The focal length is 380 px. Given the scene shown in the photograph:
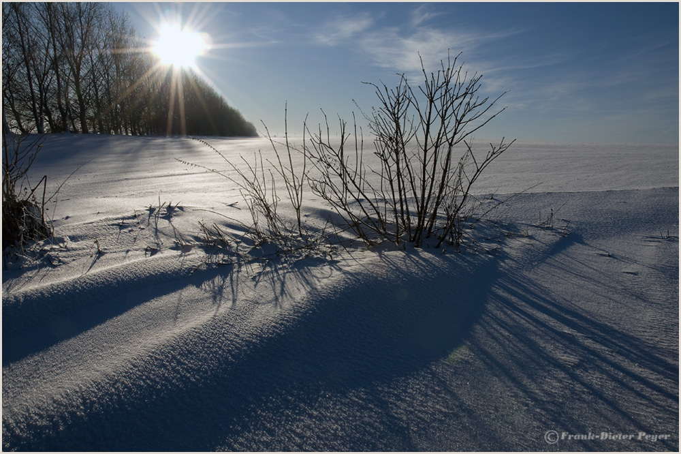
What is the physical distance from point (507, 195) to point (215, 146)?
10.3 metres

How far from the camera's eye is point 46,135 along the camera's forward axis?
1152 cm

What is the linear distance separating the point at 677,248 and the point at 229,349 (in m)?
2.62

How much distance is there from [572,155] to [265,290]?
7187 millimetres

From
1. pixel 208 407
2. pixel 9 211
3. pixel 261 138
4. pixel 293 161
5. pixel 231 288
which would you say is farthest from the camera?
pixel 261 138

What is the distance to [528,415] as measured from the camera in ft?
3.42

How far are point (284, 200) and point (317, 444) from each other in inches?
109

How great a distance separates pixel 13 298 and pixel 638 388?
2.30 m

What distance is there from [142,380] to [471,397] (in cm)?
99

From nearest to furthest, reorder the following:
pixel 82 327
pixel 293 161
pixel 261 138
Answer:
pixel 82 327, pixel 293 161, pixel 261 138

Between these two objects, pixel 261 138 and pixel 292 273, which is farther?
pixel 261 138

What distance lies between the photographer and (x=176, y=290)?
174cm

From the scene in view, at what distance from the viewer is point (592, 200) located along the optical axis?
339 cm

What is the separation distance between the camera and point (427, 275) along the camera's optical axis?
1.85m

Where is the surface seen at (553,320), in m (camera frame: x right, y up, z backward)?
(0.85, -0.37, -1.50)

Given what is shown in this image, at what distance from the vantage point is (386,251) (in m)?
2.17

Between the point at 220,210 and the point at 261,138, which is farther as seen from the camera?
the point at 261,138

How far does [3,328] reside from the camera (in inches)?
56.8

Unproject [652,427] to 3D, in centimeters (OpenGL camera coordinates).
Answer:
(84, -54, -101)

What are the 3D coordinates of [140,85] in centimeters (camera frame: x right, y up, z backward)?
(-1077, 761, -2020)

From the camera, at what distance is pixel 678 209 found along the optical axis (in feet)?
9.83

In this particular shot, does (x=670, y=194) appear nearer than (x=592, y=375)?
No

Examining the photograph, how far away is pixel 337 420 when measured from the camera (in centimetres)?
104
